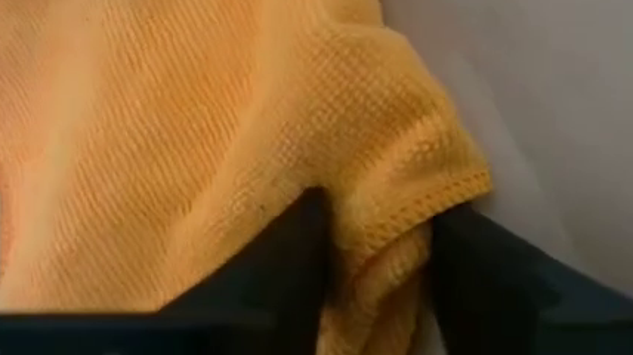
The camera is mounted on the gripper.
Q1. How much approach distance remains between the fingertips and the orange towel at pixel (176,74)? Answer in a sentence.
A1. The fingertips would draw level with the orange towel after a forward move of 3.4 cm.

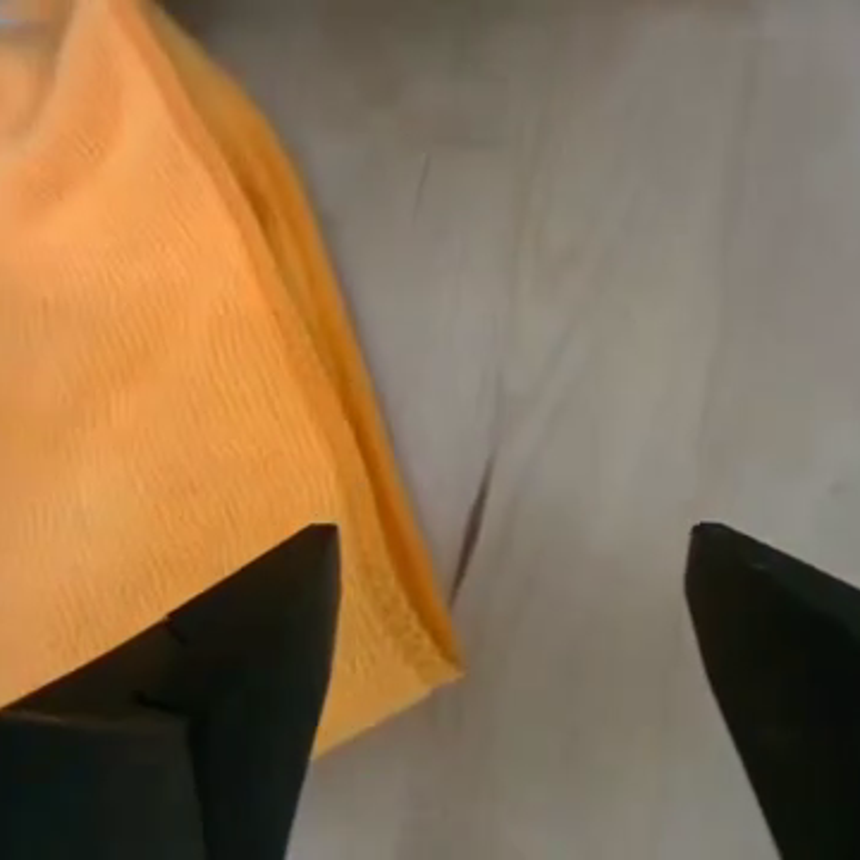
Q2. How much approach distance remains between the fingertips and the orange cloth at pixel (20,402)? Answer in a sentence.
A2. The fingertips would draw level with the orange cloth after a forward move of 5.4 cm.

